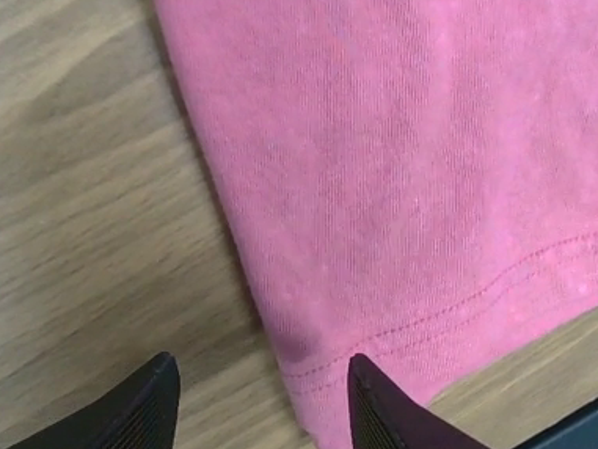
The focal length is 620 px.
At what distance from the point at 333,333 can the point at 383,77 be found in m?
0.066

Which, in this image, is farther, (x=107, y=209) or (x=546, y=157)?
(x=546, y=157)

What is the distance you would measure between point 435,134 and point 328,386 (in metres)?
0.073

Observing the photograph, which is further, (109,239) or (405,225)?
(405,225)

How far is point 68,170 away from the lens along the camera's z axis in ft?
0.425

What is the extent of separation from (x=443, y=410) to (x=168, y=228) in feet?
0.383

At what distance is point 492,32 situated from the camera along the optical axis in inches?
6.05

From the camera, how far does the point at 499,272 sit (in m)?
0.178

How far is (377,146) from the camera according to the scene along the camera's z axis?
0.506ft

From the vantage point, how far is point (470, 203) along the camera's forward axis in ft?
0.556

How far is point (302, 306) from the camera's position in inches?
6.28

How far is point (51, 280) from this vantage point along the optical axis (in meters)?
0.137

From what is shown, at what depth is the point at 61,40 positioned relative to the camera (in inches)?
4.74

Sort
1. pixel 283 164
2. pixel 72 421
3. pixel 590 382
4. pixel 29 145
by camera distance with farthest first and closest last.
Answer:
pixel 590 382 → pixel 283 164 → pixel 29 145 → pixel 72 421

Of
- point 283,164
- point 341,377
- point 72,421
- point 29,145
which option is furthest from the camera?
point 341,377

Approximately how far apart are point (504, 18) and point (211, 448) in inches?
5.43

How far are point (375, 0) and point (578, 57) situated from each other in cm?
6.1

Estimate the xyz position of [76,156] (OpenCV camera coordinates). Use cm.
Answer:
(-4.7, -1.4, 12.9)

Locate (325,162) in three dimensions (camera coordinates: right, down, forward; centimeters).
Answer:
(0.6, -1.5, 15.1)

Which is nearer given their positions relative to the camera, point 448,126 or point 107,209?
point 107,209

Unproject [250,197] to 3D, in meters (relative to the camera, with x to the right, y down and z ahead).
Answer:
(-0.012, -0.006, 0.147)

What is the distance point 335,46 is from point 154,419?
3.50 inches

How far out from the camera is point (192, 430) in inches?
6.60
